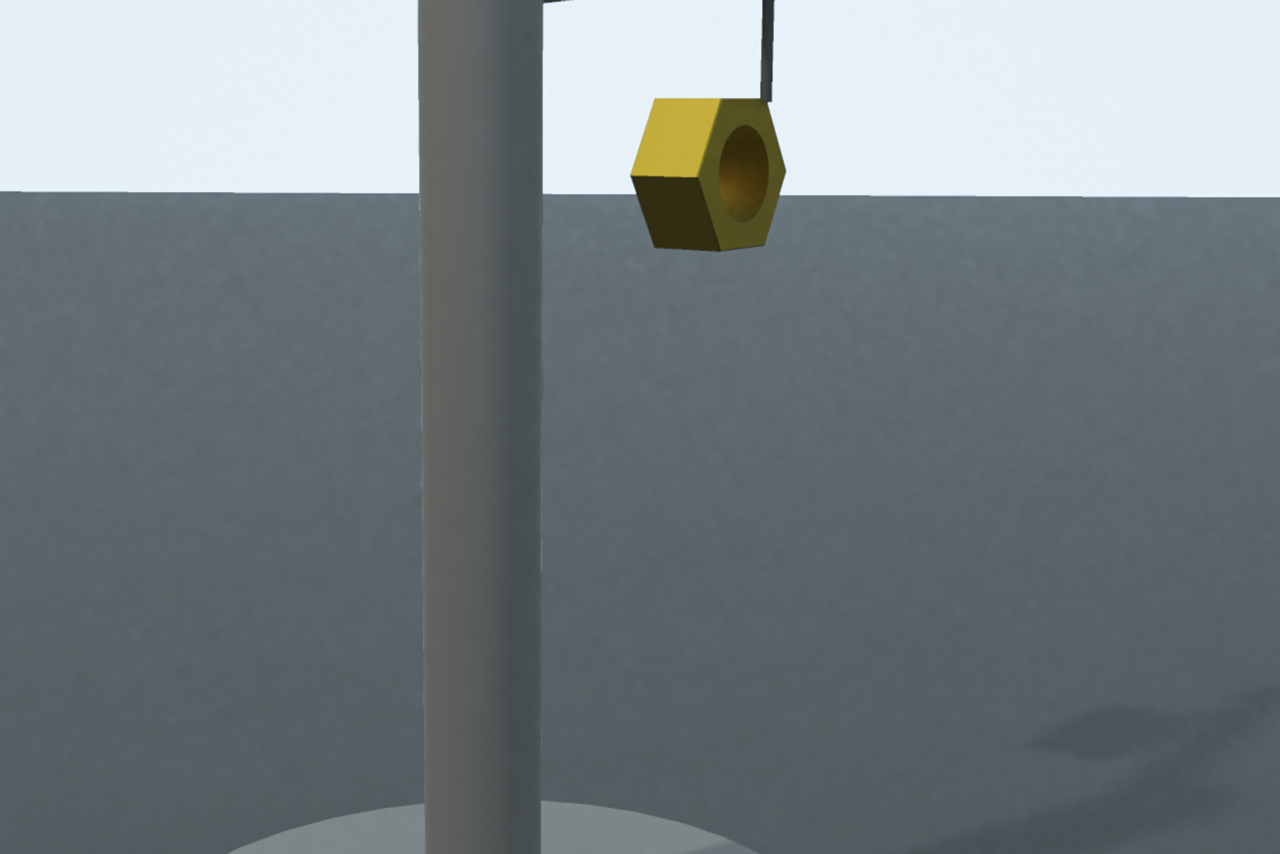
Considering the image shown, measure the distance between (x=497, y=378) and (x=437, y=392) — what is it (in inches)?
0.44

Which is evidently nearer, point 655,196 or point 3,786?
point 655,196

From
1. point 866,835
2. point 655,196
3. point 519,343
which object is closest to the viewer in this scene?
point 519,343

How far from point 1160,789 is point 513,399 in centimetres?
23.0

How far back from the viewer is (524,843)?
12.37 inches

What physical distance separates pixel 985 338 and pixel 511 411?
3.799 feet

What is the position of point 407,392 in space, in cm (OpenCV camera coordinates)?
(-14.6, -2.2, 108.5)

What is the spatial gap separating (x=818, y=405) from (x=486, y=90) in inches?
30.66

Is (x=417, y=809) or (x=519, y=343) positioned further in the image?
(x=417, y=809)

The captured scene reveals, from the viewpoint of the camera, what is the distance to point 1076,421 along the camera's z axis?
100.7cm

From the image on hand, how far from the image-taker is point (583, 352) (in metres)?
1.29

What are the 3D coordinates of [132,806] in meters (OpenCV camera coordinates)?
(-0.123, 0.092, 0.420)

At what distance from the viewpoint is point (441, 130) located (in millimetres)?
291

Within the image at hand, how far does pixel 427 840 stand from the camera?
31.7 cm

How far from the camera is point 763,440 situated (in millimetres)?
931

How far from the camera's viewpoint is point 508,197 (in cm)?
29.2

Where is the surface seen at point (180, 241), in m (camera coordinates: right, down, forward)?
(-0.659, -0.266, 2.477)

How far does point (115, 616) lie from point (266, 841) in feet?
0.78

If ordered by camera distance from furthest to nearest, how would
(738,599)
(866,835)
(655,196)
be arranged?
(738,599) > (866,835) > (655,196)

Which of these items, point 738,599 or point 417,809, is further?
point 738,599

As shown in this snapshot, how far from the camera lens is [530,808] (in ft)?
1.03

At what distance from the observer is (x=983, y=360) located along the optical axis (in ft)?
4.18

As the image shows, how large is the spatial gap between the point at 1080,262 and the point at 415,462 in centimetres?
160.4
